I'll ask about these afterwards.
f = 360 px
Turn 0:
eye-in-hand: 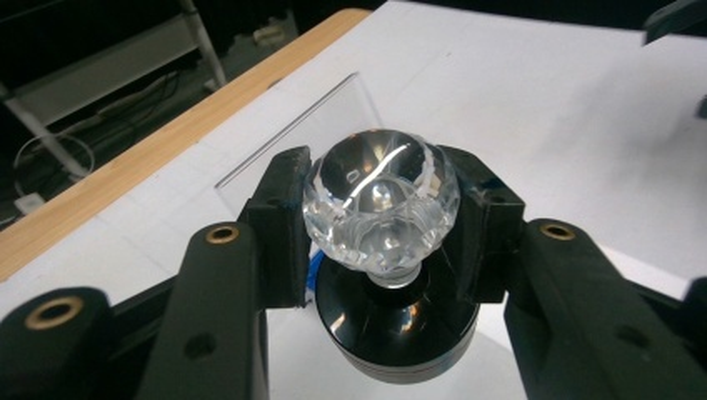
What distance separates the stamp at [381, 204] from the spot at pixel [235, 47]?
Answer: roughly 236.7 centimetres
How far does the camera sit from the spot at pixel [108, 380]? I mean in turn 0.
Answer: roughly 6.1 centimetres
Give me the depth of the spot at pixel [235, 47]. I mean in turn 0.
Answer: roughly 215.6 centimetres
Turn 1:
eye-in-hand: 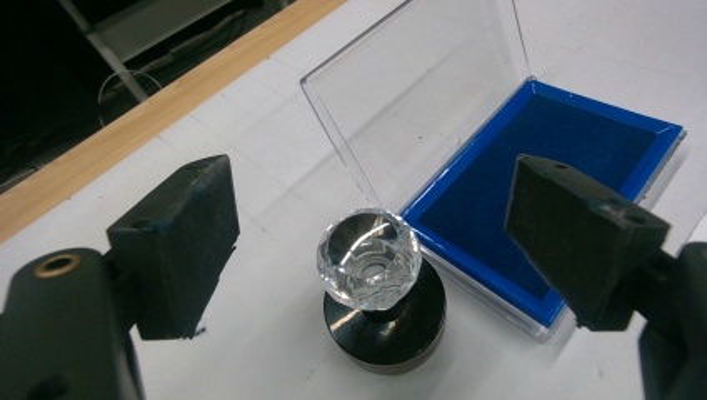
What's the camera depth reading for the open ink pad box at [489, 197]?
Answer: roughly 18.4 centimetres
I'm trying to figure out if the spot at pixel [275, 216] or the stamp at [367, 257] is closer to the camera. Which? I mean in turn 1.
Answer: the stamp at [367, 257]
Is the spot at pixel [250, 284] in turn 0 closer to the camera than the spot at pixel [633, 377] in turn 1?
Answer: yes
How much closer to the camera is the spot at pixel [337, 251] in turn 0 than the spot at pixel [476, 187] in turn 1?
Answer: 9.8 centimetres
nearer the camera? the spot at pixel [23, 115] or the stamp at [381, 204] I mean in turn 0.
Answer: the stamp at [381, 204]
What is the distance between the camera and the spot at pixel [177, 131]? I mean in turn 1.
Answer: roughly 29.6 centimetres
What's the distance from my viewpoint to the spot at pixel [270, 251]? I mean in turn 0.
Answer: roughly 8.4 centimetres
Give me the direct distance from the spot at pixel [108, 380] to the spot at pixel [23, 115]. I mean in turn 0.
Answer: roughly 167.0 centimetres
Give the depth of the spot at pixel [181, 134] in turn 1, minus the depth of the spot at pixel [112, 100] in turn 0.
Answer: -136.3 centimetres
